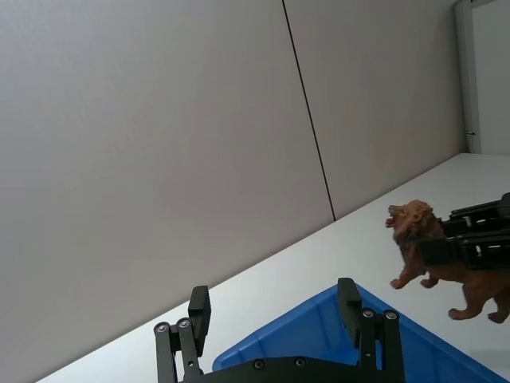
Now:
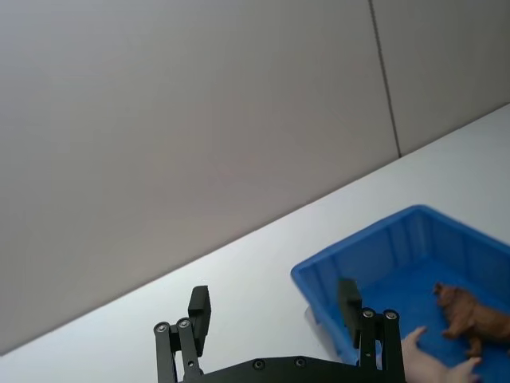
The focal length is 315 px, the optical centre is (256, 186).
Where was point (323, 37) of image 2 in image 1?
[258, 107]
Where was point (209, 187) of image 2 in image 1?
[136, 255]
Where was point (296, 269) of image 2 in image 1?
[220, 359]
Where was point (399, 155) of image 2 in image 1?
[334, 218]
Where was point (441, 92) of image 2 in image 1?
[368, 160]
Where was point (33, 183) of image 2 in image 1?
out of view
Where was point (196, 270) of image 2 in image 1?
[115, 353]
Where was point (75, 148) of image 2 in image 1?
out of view
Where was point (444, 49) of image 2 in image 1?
[369, 122]
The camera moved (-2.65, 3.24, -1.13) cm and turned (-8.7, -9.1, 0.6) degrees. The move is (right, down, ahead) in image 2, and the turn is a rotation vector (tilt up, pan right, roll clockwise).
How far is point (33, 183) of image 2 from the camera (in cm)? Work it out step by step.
Same point in image 1: out of view, so can't triangulate
Estimated depth ≈ 44.7 cm
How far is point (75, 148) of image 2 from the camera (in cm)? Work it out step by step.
Same point in image 1: out of view, so can't triangulate
Estimated depth ≈ 45.3 cm
